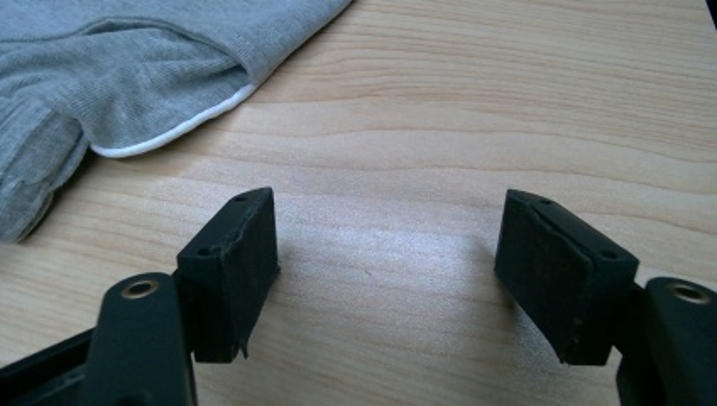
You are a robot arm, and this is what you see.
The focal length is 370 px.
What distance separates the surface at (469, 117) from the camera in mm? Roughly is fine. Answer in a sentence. Along the camera's viewing axis, the surface at (469, 117) is 132 millimeters out.
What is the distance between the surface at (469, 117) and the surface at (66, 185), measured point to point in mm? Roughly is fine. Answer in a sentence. A string stretched from the surface at (469, 117) to the surface at (66, 185) would measure 136 millimeters.
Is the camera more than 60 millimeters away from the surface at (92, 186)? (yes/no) yes
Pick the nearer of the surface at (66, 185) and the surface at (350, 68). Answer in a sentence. Between the surface at (66, 185) and the surface at (350, 68), the one closer to the camera is the surface at (66, 185).
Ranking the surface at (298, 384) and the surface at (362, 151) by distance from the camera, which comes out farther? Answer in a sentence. Depth comparison of the surface at (298, 384) and the surface at (362, 151): the farther is the surface at (362, 151).
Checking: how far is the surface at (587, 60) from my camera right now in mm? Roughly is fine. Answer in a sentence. From the viewpoint of this photo, the surface at (587, 60) is 147 millimeters away.
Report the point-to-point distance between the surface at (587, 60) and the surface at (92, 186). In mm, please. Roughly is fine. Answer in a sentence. A straight line from the surface at (587, 60) to the surface at (92, 186) would be 187 millimeters long.
